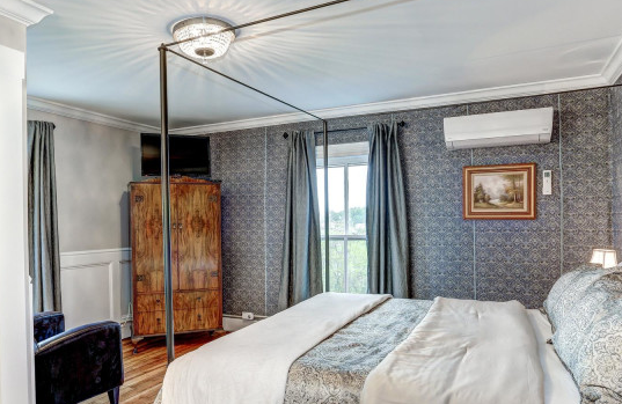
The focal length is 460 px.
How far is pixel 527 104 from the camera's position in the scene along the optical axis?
423 centimetres

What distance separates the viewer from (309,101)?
4.54 meters

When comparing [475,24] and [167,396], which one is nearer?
[167,396]

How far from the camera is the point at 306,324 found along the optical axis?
8.50 feet

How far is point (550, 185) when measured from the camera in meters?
4.14

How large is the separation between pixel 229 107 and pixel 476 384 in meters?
3.67

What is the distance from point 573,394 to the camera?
1.72 m

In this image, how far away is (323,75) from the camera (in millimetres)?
3762

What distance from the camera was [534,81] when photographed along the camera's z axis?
13.4 feet

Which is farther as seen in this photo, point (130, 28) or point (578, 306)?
point (130, 28)

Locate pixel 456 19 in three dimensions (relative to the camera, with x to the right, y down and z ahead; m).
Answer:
(0.83, -1.05, 2.81)

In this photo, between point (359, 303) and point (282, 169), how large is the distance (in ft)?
7.81

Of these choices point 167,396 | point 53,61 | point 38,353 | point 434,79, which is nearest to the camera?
point 167,396

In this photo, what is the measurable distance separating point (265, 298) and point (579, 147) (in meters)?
3.34

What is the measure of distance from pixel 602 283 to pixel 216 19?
2.38m

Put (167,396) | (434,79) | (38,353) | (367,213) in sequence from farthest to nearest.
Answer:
(367,213)
(434,79)
(38,353)
(167,396)

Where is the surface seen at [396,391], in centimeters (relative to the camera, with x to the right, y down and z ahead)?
(32, 71, 172)

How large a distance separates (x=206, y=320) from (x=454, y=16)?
147 inches

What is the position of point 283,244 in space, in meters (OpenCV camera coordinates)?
(-0.32, 0.48, 5.07)

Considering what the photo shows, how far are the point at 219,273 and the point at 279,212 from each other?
96 cm

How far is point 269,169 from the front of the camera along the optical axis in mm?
5226

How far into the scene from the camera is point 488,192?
14.2 feet

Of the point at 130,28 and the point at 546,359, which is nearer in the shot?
the point at 546,359
